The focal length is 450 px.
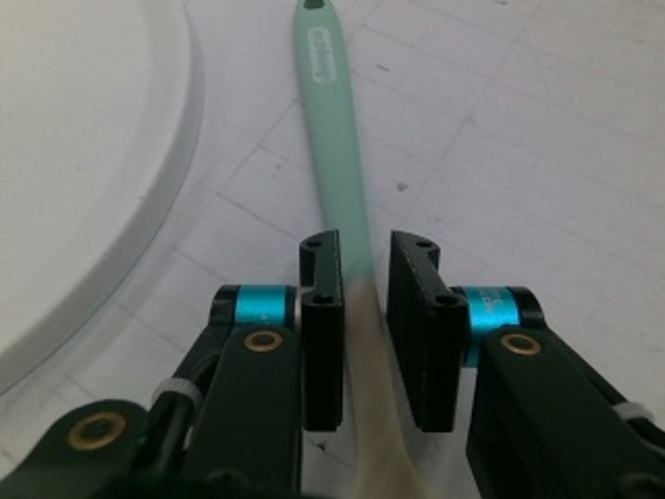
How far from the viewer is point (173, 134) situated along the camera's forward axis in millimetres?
123

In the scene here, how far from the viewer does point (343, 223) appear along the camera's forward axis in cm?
11.1

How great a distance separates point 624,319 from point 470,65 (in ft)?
0.291

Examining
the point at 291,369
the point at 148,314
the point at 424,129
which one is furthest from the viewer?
the point at 424,129

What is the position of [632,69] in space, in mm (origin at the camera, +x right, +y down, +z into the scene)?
(96, -57, 145)

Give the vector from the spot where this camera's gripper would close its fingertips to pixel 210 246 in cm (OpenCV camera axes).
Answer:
(-4.0, -0.8, 0.7)

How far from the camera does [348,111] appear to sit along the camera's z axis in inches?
5.24

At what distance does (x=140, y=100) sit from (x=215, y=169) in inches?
1.14

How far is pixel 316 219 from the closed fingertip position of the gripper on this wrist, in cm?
2.2

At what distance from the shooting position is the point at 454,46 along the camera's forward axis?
0.494ft

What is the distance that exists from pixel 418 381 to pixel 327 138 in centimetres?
7.6

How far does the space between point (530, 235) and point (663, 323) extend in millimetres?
36

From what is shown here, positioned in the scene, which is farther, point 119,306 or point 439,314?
point 119,306

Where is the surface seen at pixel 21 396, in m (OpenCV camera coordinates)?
(-0.073, 0.035, 0.104)

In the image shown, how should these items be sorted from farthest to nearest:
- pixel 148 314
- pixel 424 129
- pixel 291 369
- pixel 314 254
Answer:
pixel 424 129, pixel 148 314, pixel 314 254, pixel 291 369

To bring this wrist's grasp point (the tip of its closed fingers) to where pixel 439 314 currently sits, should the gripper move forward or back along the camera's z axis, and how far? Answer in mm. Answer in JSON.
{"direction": "back", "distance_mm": 42}

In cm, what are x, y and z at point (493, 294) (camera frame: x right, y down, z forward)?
(2.8, 0.8, 7.9)

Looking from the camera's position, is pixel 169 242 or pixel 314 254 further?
pixel 169 242

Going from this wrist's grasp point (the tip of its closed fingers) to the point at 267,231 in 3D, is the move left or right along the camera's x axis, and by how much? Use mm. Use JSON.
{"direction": "left", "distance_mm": 25}

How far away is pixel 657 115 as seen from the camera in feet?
0.448

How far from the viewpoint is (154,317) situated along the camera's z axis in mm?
112

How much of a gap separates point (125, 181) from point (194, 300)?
0.036m

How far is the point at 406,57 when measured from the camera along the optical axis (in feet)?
0.488

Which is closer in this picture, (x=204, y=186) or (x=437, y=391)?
(x=437, y=391)

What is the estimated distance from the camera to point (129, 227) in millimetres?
112

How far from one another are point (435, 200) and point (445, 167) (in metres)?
0.012

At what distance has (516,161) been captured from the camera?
13.0 centimetres
